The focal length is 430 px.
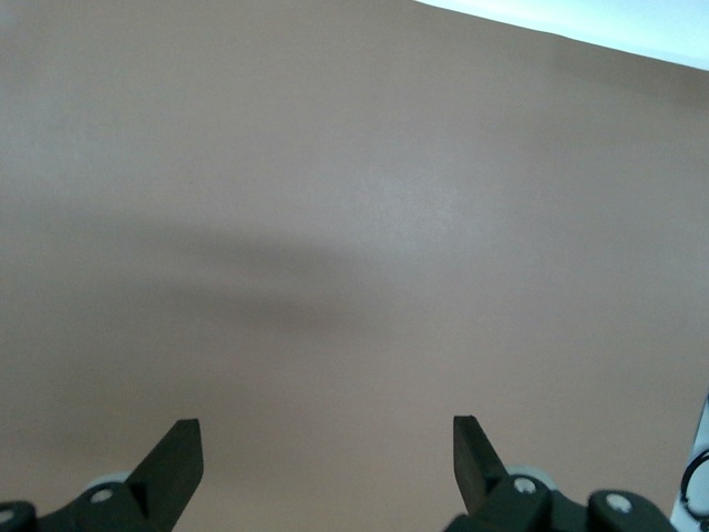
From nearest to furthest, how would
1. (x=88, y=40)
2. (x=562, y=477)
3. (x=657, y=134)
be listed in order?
1. (x=88, y=40)
2. (x=657, y=134)
3. (x=562, y=477)

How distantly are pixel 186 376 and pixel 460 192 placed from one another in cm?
44.3

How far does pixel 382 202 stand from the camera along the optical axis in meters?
0.568

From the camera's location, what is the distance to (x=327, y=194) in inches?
22.22

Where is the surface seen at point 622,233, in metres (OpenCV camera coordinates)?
(0.362, -0.047, 0.582)

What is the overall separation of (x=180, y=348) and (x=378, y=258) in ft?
0.960

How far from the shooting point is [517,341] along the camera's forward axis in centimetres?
59.0

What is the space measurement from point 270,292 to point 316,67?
0.298 meters

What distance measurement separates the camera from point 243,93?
1.802 ft

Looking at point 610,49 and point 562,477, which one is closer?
point 610,49

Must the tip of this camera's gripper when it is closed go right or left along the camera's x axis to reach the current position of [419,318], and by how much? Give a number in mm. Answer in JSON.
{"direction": "right", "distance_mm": 95}

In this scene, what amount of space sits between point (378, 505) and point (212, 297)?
374 millimetres

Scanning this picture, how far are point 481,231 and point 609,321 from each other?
0.224 meters

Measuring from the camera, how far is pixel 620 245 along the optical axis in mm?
583

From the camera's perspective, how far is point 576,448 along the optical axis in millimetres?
607

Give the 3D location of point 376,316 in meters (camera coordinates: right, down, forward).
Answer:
(0.025, 0.066, 0.581)

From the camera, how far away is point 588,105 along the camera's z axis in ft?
1.855

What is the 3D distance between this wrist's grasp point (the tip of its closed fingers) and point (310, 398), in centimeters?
44.3

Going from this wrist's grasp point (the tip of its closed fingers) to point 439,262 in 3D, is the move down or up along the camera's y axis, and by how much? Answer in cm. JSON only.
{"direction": "up", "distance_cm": 6.7}

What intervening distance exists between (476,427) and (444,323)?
45.4cm

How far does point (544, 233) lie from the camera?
578 millimetres

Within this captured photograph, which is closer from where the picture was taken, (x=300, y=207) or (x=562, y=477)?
(x=300, y=207)

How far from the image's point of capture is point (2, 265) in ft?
1.825

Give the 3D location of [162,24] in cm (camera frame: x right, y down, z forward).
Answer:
(-24.7, -30.8, 53.8)

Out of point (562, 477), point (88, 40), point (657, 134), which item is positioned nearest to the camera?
point (88, 40)

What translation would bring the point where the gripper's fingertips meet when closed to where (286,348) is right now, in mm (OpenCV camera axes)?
(-85, 50, 416)
